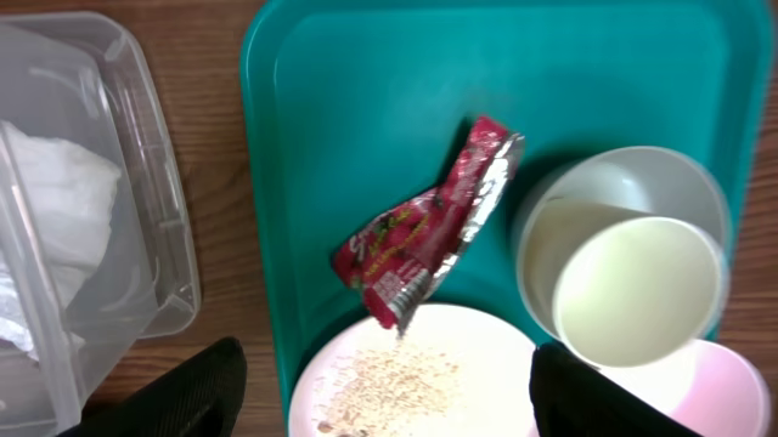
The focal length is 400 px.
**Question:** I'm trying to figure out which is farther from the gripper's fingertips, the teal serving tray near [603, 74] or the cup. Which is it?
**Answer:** teal serving tray

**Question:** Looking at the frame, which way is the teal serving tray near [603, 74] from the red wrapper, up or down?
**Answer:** up

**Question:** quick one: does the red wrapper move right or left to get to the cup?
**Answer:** right

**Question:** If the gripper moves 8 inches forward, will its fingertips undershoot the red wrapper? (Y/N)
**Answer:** N

